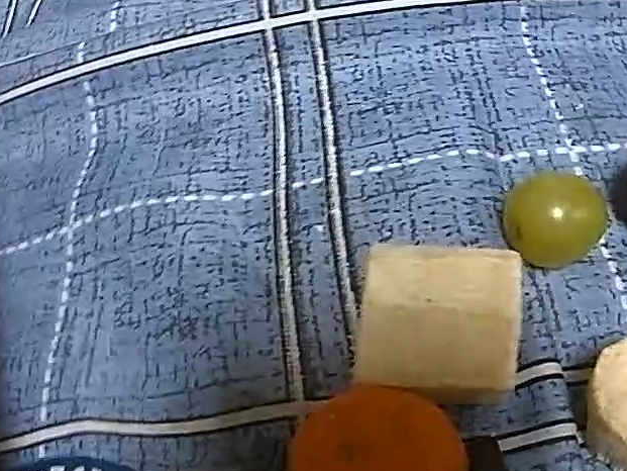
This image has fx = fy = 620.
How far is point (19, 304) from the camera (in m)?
0.17
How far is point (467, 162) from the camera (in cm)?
17.1
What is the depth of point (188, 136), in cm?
19.7
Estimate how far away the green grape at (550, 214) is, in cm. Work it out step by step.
True span: about 2.4 cm
Endpoints: (517, 185), (590, 249)
Span in pixels = sqrt((590 - 517)^2 + (249 - 185)^2) = 97 px
Distance = focal length * true span / span in pixels = 620 * 2.4 / 97 = 15.3 cm
